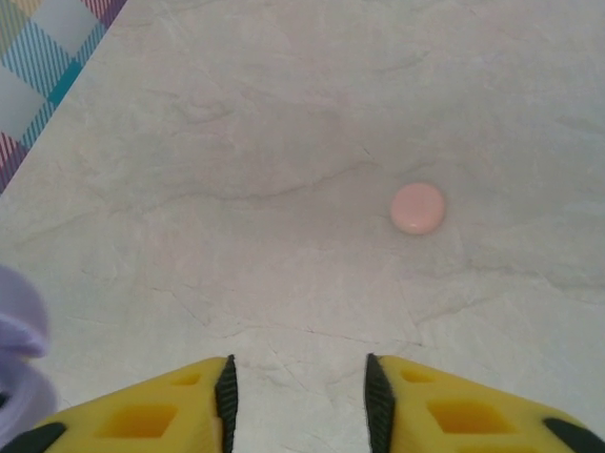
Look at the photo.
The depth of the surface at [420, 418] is 6.3 centimeters.
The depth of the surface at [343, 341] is 37.1 centimeters.
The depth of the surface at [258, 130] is 49.4 centimeters.
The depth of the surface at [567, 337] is 32.0 centimeters.
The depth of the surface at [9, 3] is 60.3 centimeters.
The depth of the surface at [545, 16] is 43.2 centimeters.
